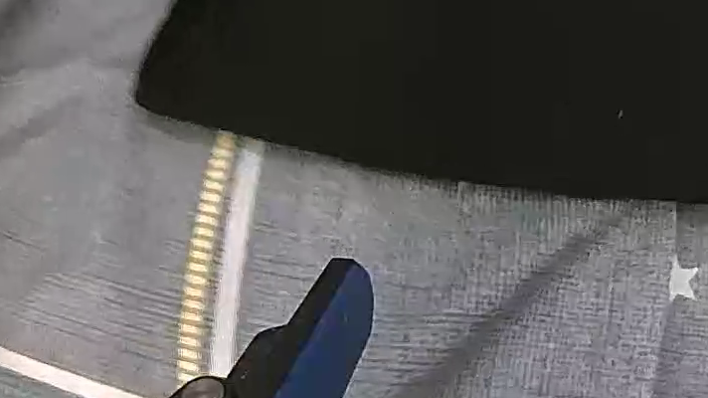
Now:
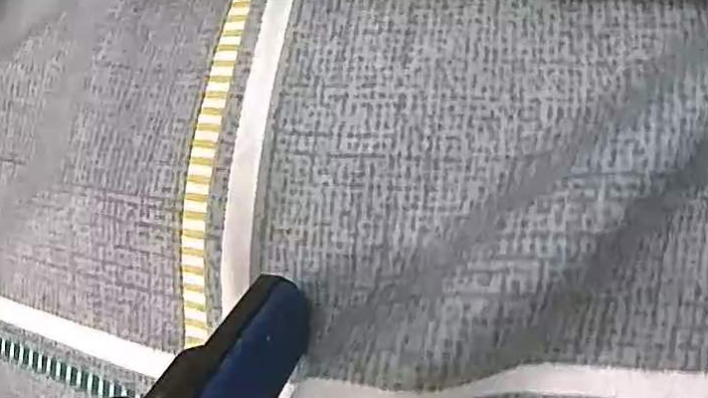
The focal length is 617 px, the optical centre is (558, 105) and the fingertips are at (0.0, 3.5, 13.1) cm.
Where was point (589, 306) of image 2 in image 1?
[447, 385]
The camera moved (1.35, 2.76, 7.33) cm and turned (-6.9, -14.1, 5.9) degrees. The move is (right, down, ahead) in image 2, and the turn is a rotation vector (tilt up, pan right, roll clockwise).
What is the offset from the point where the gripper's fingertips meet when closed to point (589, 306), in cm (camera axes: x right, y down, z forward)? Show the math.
In image 1: (447, 385)
Lens distortion: too large to triangulate
Estimated depth ≈ 11.3 cm
Right of the camera = (x − centre x) × depth / focal length = (589 − 558) × 11.3 / 617 = 0.6 cm
Down from the camera = (y − centre y) × depth / focal length = (306 − 105) × 11.3 / 617 = 3.7 cm
From the fingertips = (right, down, depth) − fingertips = (0.6, 3.7, 11.3) − (0.0, 3.5, 13.1) = (0.6, 0.2, -1.8) cm
Between the fingers? yes
